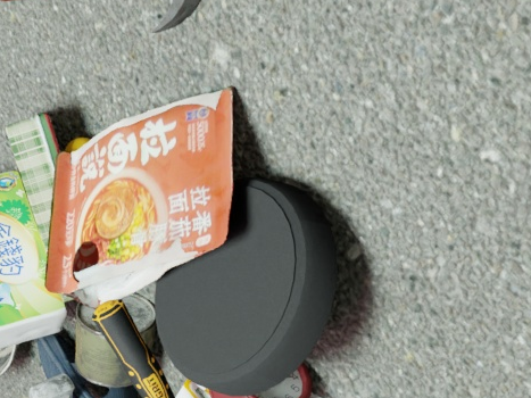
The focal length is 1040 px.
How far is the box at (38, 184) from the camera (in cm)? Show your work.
Edges: (9, 125), (46, 244)
True span ≈ 13.9 cm
Apparent span = √((46 − 9)² + (244 − 125)²) = 125 px
Distance = focal length × true span / apparent span = 1040 × 13.9 / 125 = 115.6 cm
